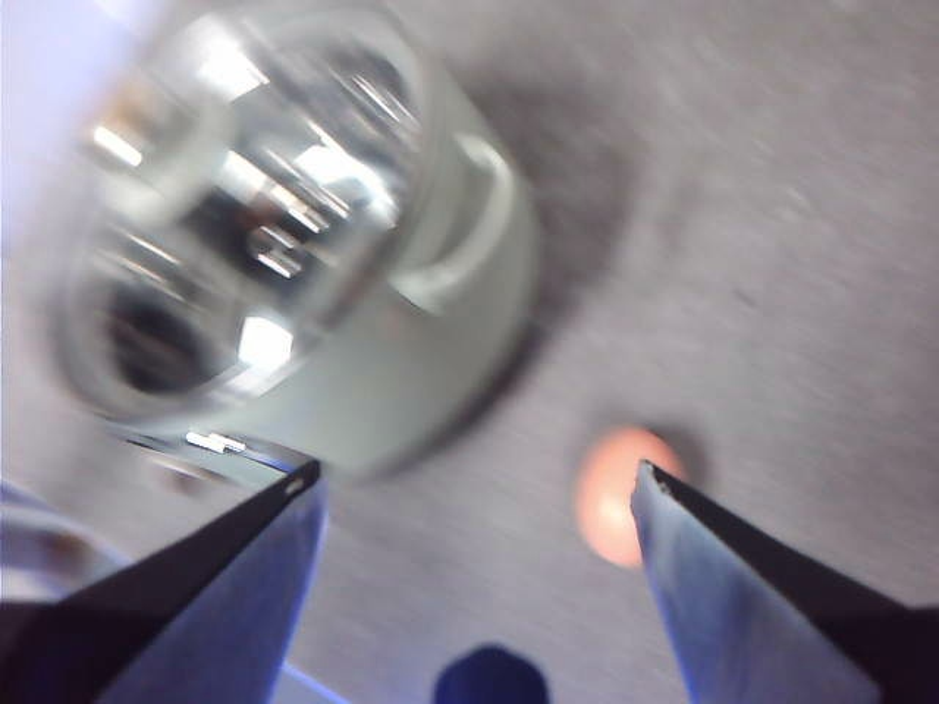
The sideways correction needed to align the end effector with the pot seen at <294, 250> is 0.116 meters left.
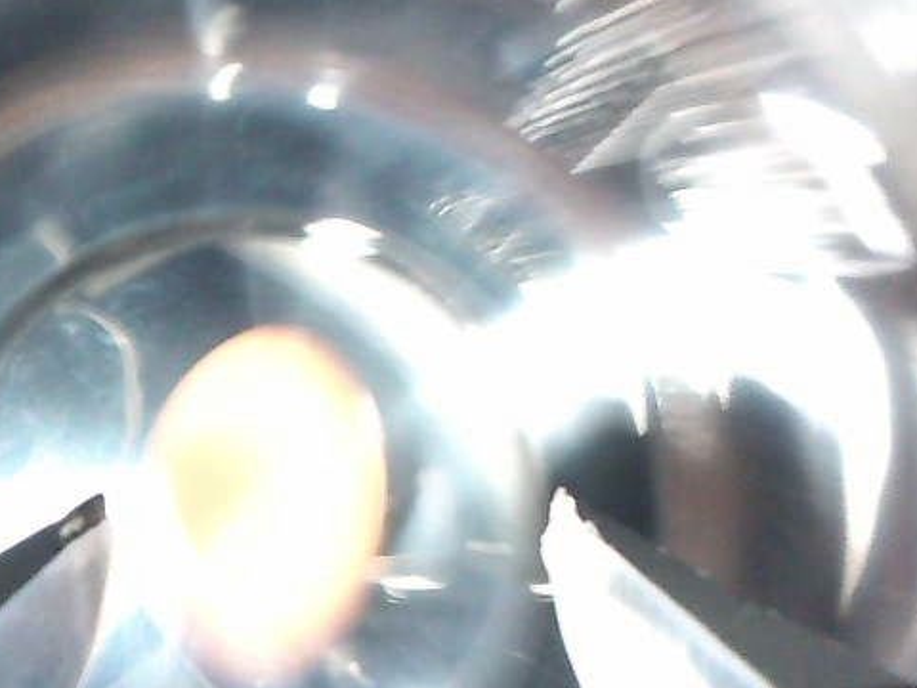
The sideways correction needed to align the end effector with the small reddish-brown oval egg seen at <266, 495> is 0.016 meters left.
